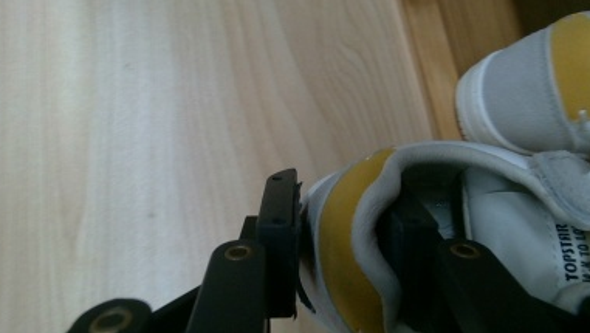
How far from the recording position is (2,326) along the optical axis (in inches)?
6.07

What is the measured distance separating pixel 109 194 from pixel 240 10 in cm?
12.5

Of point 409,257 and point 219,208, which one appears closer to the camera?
point 409,257

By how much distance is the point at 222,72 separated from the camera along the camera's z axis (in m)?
0.190

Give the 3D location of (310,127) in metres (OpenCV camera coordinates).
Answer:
(0.009, -0.022, 0.191)

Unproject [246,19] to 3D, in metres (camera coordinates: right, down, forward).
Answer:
(-0.028, -0.086, 0.198)

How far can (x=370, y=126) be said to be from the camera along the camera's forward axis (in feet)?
0.640

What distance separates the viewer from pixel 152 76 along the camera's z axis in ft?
0.607

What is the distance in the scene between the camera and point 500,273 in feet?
0.201

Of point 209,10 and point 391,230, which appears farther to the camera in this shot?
point 209,10

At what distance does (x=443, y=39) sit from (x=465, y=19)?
0.075 ft

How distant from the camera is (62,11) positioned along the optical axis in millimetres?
186

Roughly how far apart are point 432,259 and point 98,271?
0.519ft

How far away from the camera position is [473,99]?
176 millimetres

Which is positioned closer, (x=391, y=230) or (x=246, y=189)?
(x=391, y=230)

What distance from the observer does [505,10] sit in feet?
0.726

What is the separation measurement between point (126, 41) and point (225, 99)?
0.205 feet

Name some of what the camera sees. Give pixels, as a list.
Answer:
- white-and-yellow shoe (442, 220)
